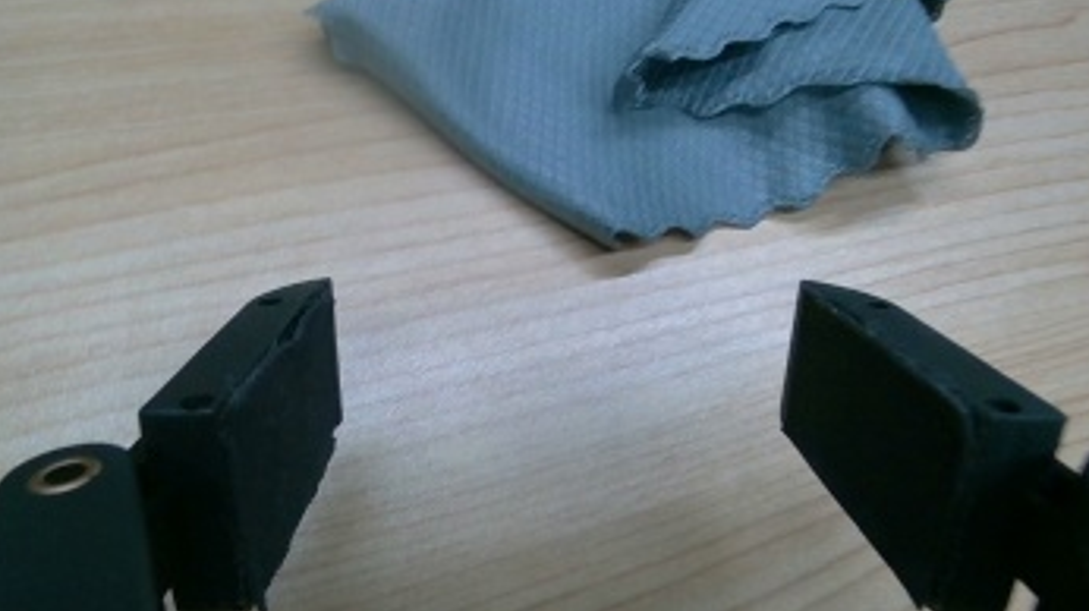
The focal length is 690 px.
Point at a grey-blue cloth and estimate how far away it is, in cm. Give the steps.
Position in the image: (671, 61)
Edge pixels: (376, 77), (961, 77)
Size in the image = 961 - 376 = 585 px
True size ≈ 12.8 cm
Distance = focal length * true size / size in the image = 690 * 12.8 / 585 = 15.1 cm
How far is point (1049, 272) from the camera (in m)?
0.15
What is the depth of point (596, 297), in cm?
13.5
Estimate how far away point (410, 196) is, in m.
0.14
